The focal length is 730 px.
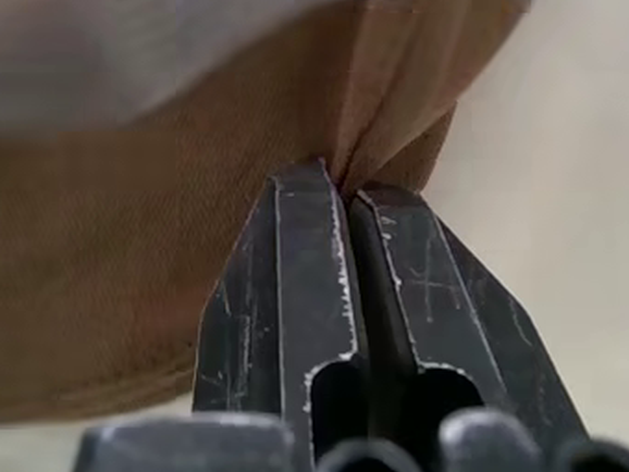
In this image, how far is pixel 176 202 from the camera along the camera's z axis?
0.377ft

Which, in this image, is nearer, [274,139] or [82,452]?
[82,452]

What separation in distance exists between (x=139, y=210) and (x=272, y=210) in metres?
0.043

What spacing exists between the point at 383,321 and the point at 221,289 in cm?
1.6

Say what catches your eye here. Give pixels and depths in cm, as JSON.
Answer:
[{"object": "cap", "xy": [130, 256], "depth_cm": 11.8}]

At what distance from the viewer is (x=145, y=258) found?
0.118 m

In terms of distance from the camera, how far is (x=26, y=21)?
112 millimetres

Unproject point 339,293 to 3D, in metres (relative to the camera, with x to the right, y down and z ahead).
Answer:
(0.002, 0.005, 0.068)

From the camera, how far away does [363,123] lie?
0.314 ft

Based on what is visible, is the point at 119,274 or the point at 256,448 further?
the point at 119,274

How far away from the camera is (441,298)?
7.0 cm

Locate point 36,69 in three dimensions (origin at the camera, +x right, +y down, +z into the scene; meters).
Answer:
(-0.044, -0.026, 0.112)

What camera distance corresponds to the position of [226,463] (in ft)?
0.168

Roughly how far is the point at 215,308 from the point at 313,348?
0.012 m

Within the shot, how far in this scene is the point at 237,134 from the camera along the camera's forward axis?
11.0 centimetres

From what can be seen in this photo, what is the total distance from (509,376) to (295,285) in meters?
0.020

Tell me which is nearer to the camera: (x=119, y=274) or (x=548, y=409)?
(x=548, y=409)

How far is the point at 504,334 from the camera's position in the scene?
68 millimetres
